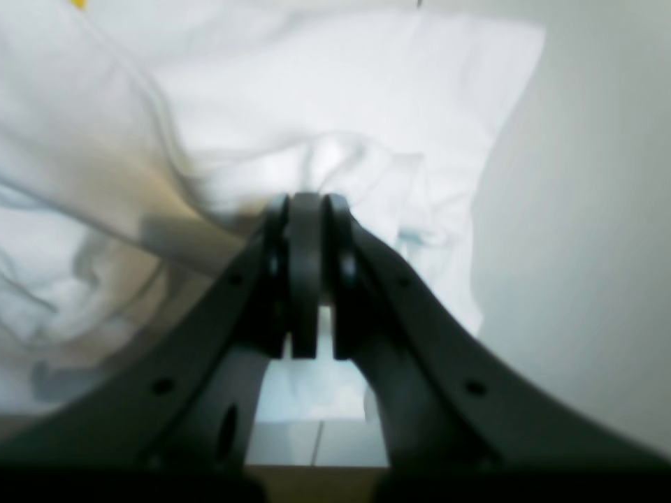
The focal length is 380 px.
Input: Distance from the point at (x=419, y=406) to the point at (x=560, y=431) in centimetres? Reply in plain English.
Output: Just about 2 centimetres.
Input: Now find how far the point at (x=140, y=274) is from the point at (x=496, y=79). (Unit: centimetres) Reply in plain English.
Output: They're about 17 centimetres apart.
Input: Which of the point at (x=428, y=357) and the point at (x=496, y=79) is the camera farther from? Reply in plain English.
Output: That would be the point at (x=496, y=79).
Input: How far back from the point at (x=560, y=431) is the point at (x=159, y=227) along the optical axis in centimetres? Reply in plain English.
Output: Just about 8 centimetres.
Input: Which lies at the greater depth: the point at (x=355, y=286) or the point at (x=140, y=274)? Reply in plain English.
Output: Probably the point at (x=140, y=274).
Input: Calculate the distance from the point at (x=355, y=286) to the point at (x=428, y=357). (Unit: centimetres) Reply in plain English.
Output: I'd say 3 centimetres.
